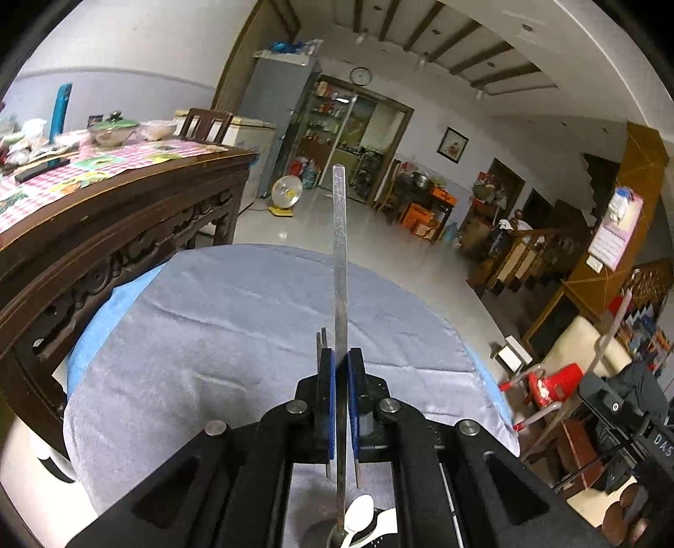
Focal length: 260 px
The camera is separated from point [320, 381] by 0.10 meters.
Straight-line distance, point [359, 71] to point [320, 381]: 4.81 meters.
Checking point [265, 205] against point [186, 215], the one with less depth is point [186, 215].
The range from the camera to point [289, 197] is 2.60 meters.
